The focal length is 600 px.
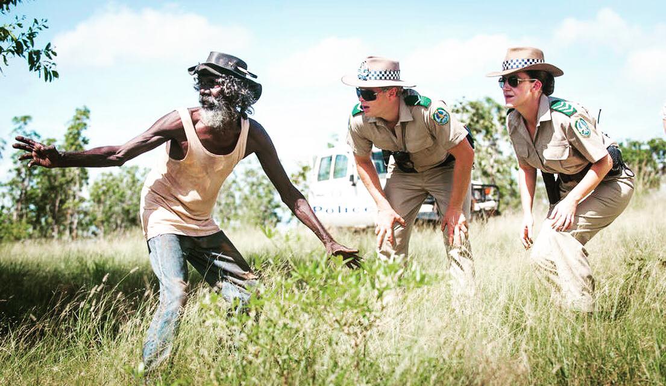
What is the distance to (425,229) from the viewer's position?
10.0 metres

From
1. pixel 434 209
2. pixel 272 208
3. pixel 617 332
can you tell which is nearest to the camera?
pixel 617 332

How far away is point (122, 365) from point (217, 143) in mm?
1391

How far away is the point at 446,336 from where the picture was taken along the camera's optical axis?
313 centimetres

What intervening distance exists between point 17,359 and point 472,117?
1137cm

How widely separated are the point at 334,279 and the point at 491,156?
11.9 m

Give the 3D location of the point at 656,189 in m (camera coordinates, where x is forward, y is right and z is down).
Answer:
(11.39, 6.14, -0.06)

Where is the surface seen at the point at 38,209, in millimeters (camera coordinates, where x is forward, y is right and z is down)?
(14188, -6980, 393)

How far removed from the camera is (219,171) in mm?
3699

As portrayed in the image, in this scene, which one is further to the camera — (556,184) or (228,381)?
(556,184)

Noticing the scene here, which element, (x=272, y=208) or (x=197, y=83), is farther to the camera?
(x=272, y=208)

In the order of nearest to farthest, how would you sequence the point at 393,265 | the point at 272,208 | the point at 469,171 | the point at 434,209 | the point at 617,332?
the point at 393,265
the point at 617,332
the point at 469,171
the point at 434,209
the point at 272,208

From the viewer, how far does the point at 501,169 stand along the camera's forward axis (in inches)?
551

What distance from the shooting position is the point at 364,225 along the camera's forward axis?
1114 cm

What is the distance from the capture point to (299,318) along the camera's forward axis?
8.75 ft

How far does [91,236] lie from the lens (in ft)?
42.6

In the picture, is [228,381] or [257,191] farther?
[257,191]

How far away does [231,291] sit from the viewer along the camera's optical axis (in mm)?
3723

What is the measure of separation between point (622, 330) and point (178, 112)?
292 centimetres

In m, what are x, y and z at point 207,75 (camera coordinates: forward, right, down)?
(3.76, -0.79, -0.74)

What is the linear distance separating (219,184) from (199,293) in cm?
92

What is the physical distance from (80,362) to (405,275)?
6.83 feet

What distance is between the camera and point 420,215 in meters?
10.7
